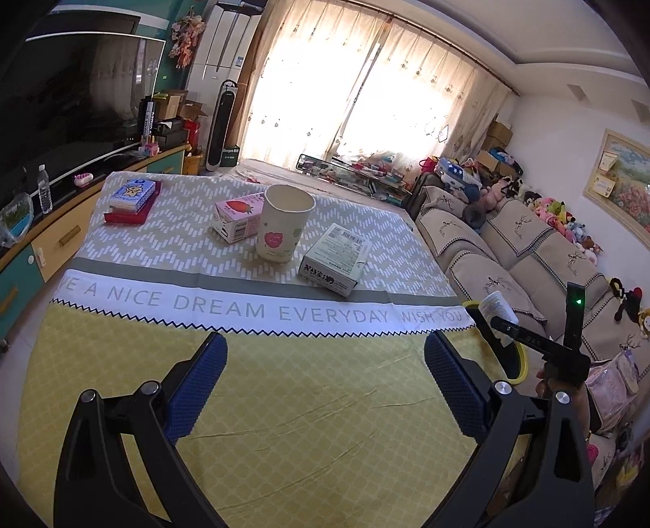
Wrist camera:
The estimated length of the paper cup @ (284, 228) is 104 millimeters.
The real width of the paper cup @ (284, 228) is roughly 55 millimeters.
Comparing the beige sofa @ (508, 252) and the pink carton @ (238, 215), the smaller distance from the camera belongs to the pink carton.
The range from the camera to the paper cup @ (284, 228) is 284 millimeters.
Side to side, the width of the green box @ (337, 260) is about 72 millimeters.
